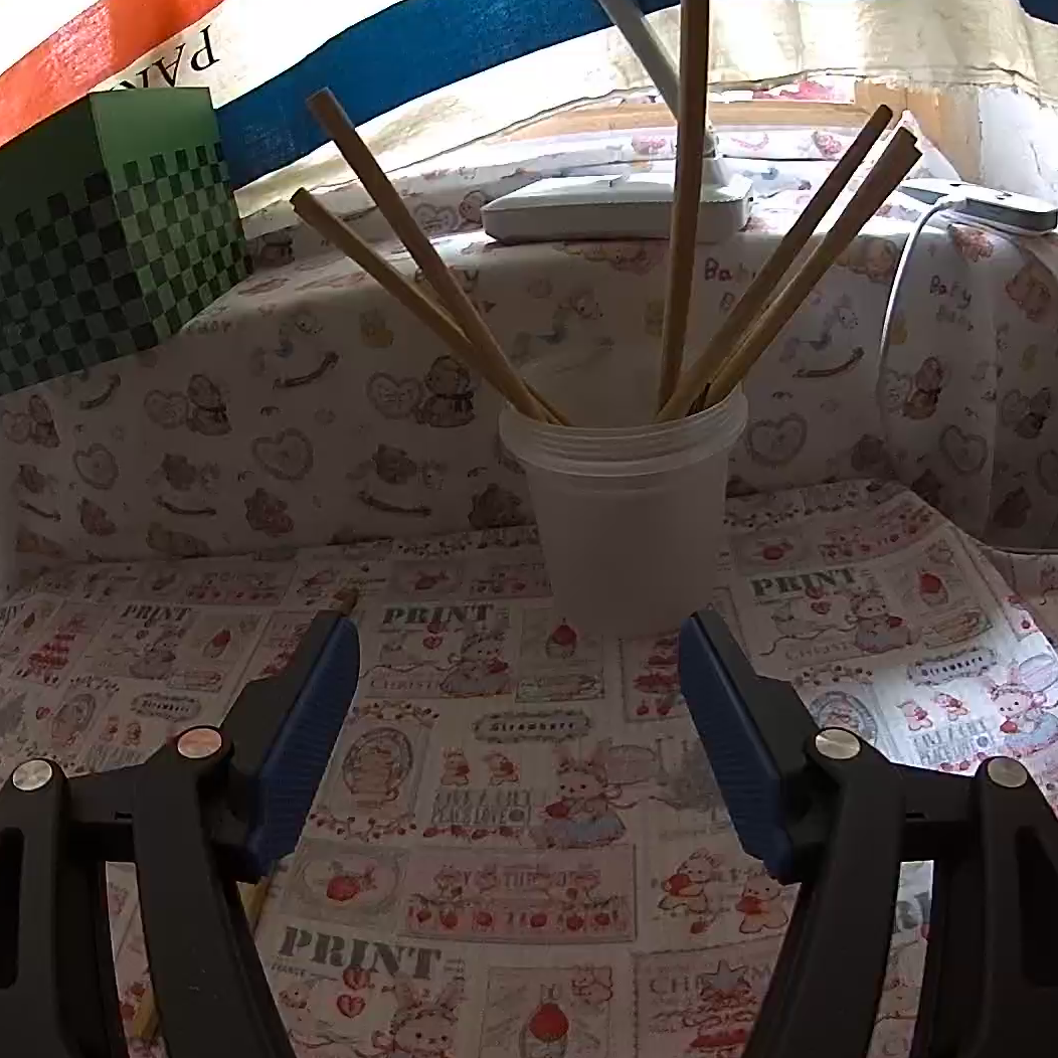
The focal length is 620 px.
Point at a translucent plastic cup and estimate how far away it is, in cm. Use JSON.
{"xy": [629, 505], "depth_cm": 21.5}
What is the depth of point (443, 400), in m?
0.301
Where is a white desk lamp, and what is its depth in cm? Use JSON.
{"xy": [618, 206], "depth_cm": 26.0}
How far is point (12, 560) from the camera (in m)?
0.347
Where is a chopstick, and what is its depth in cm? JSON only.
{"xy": [696, 1], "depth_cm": 11.8}
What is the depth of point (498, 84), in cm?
32.2
